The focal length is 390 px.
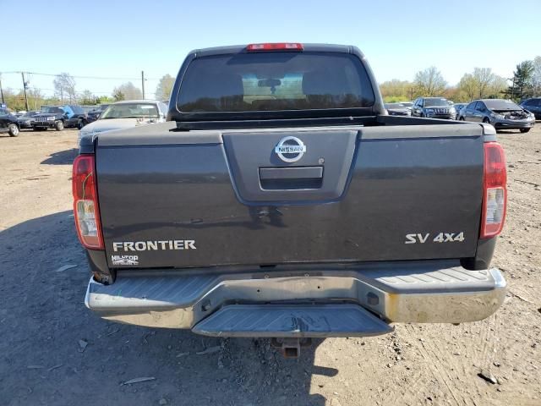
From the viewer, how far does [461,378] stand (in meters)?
2.65

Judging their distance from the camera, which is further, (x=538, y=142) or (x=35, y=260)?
(x=538, y=142)

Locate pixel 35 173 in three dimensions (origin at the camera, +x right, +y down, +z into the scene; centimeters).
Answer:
(-667, -83, 1103)

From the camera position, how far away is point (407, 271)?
7.22 ft

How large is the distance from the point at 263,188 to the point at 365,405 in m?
1.54

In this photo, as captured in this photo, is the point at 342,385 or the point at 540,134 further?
the point at 540,134

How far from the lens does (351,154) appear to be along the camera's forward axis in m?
2.08

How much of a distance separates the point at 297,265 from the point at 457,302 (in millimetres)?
880

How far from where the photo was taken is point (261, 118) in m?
3.81

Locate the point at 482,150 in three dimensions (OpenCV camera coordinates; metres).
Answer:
(1.13, -0.28, 2.07)

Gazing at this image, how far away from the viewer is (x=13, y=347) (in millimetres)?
3117

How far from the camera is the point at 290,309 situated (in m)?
2.23

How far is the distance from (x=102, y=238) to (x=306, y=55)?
2.52 meters

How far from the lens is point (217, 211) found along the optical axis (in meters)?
2.12

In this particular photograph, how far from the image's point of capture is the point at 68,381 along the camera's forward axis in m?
2.72

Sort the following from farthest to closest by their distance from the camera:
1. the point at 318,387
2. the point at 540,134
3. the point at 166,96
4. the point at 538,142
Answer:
1. the point at 166,96
2. the point at 540,134
3. the point at 538,142
4. the point at 318,387

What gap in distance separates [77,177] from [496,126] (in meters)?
22.4

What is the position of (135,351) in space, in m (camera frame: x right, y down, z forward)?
(-1.07, 1.17, 3.07)

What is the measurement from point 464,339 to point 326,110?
231 centimetres

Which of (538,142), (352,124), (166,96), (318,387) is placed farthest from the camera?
(166,96)

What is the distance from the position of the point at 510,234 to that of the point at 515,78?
75110 millimetres

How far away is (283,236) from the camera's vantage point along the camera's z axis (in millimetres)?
2143

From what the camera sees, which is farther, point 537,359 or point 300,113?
point 300,113
